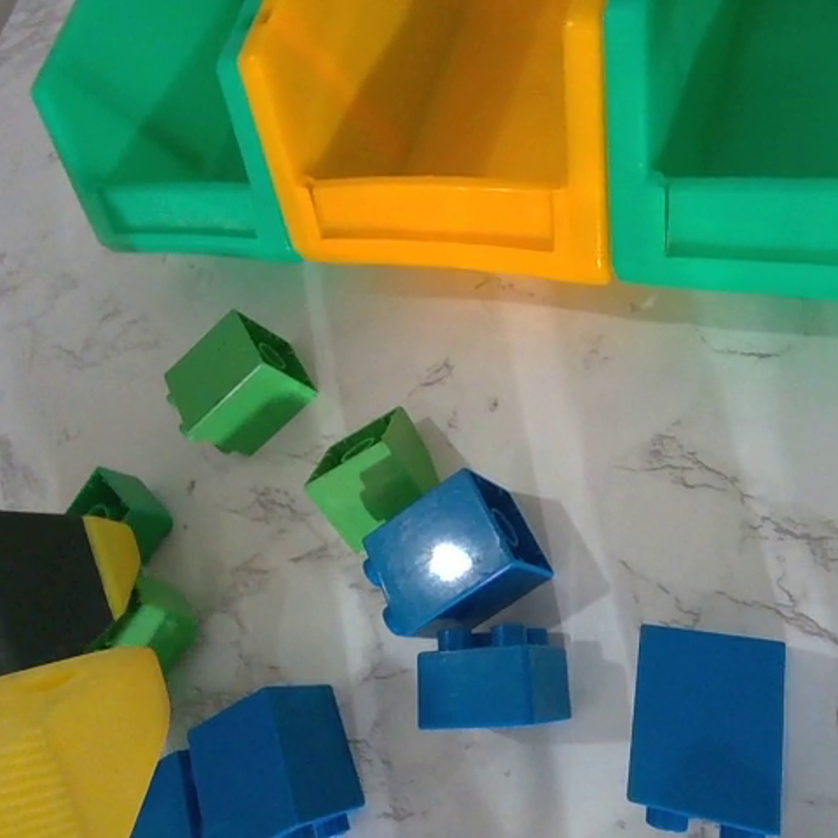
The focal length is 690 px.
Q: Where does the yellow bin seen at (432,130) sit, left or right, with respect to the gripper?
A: With the gripper as reference, the yellow bin seen at (432,130) sits to the left.
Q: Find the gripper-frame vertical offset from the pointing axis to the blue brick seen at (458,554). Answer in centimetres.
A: The TCP, moving up or down in the gripper's frame to center on the blue brick seen at (458,554), needs to go 3.8 centimetres down.
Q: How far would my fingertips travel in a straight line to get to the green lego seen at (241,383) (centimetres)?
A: Straight-line range from the fingertips to the green lego seen at (241,383): 18.0 centimetres.
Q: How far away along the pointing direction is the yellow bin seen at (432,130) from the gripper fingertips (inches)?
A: Projected onto the approach axis, the distance from the fingertips to the yellow bin seen at (432,130) comes to 9.1 inches.
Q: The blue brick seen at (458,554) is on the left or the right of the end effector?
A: In the photo, the blue brick seen at (458,554) is found to the left of the gripper.
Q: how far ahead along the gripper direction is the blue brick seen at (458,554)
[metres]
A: Counting only the direction the gripper points, the blue brick seen at (458,554) is ahead of the jaw tips by 0.085 metres.
